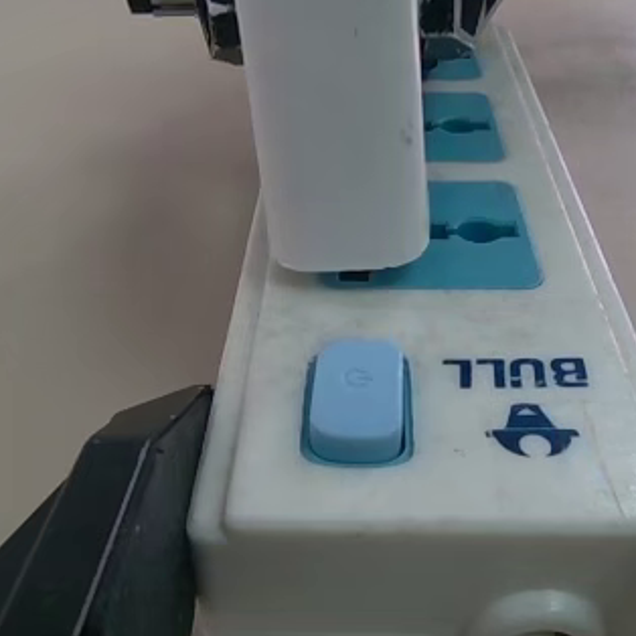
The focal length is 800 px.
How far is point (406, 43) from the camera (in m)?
0.097
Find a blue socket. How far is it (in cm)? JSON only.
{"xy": [489, 248], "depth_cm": 12.4}
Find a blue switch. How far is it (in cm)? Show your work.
Location: (351, 406)
Endpoints: (304, 402), (410, 402)
Span in the image = 410 - 304 = 106 px
Physical span ~ 1.2 cm
Distance = focal length * physical span / span in the image = 800 * 1.2 / 106 = 9.1 cm
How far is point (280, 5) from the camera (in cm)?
9.2
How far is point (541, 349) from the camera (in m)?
0.106
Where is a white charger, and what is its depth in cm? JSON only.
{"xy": [327, 65], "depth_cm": 9.6}
